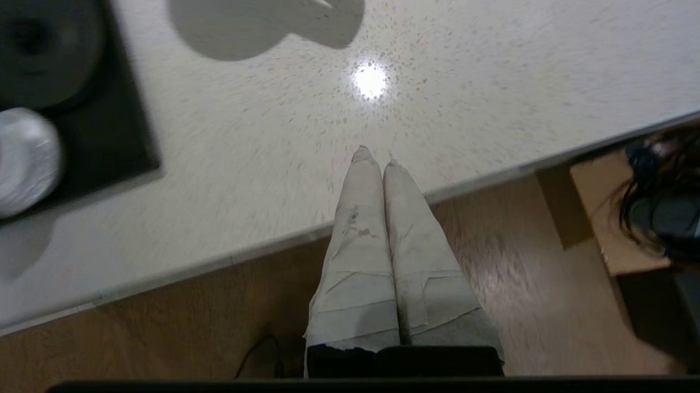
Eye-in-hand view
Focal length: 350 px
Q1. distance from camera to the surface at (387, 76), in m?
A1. 0.325 m

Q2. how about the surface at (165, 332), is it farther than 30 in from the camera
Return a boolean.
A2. true

